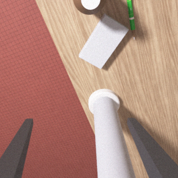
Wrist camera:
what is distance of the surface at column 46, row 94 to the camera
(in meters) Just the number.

1.320

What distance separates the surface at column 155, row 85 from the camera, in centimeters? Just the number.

55.7

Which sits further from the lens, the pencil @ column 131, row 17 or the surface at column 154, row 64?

surface at column 154, row 64

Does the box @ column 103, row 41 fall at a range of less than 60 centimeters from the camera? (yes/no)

yes

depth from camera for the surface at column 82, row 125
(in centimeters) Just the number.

146.9

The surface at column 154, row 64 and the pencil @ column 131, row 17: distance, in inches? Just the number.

5.6

